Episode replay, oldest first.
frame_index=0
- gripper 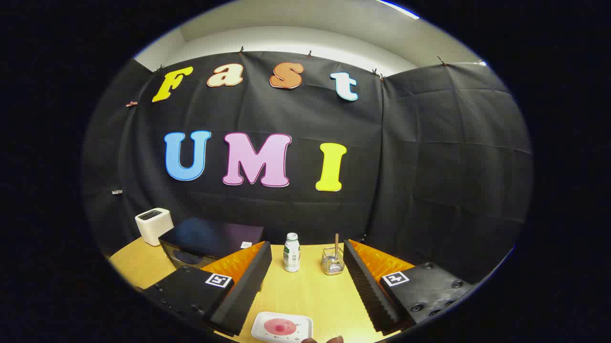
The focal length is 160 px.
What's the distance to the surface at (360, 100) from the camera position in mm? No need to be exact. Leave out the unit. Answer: 846
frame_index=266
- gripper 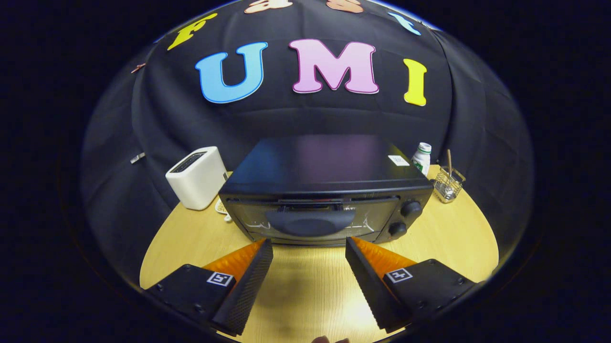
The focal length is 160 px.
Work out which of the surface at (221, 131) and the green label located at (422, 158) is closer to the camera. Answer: green label located at (422, 158)
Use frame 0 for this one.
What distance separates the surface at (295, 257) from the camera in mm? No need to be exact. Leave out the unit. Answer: 473
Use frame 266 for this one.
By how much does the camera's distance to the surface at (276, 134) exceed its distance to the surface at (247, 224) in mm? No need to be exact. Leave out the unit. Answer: 472
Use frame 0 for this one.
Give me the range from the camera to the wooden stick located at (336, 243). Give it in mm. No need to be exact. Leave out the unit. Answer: 543
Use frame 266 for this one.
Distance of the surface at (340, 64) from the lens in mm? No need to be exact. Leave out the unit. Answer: 496
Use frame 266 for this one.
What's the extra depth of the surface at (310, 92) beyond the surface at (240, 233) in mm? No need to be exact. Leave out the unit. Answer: 245
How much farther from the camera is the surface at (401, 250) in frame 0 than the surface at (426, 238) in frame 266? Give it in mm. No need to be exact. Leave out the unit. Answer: 408
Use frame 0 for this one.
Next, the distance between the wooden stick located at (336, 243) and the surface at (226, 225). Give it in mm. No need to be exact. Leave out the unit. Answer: 419
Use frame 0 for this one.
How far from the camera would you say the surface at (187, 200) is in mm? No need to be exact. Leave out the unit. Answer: 716
